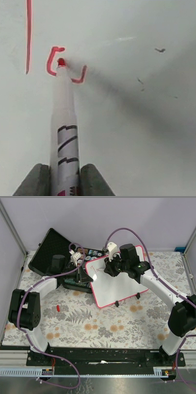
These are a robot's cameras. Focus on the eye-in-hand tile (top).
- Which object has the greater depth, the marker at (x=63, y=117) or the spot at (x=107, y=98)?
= spot at (x=107, y=98)
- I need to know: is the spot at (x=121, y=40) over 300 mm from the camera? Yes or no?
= no
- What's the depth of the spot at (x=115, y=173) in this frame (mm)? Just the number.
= 205
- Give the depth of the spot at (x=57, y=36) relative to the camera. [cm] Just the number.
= 17.7
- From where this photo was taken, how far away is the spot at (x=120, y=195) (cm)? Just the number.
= 21.1
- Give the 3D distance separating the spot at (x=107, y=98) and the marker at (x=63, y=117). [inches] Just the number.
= 1.5
